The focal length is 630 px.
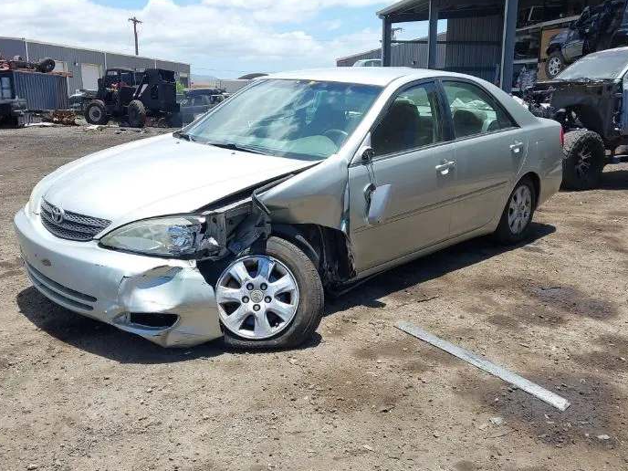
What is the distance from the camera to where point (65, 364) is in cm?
332

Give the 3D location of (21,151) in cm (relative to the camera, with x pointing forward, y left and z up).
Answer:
(1454, 686, 196)

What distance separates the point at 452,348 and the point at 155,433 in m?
1.78

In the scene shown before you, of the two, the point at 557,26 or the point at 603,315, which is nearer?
the point at 603,315

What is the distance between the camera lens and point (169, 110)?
2370 cm

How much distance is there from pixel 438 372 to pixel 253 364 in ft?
3.27

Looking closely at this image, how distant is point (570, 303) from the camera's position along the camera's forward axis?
444 centimetres

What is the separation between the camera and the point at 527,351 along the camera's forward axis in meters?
3.66

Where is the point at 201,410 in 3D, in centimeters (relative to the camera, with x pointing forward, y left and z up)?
(292, 53, -82)

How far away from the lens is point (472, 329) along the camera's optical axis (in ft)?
13.0

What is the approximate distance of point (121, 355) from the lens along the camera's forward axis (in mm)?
3425

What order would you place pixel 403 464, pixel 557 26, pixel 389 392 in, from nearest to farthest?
pixel 403 464 < pixel 389 392 < pixel 557 26

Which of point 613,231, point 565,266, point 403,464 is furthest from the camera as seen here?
point 613,231

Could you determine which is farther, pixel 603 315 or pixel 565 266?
pixel 565 266

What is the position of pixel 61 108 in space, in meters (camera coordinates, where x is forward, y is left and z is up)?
(30.23, 12.29, 6.20)

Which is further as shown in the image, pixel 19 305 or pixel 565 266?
pixel 565 266

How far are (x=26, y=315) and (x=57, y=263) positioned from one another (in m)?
0.79

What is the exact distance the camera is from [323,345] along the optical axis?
3.63m

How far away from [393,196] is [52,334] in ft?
7.45

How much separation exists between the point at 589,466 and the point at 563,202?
5.76 meters

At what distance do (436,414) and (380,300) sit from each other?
1486 mm

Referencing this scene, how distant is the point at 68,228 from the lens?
3.51 metres

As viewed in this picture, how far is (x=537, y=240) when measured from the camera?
237 inches
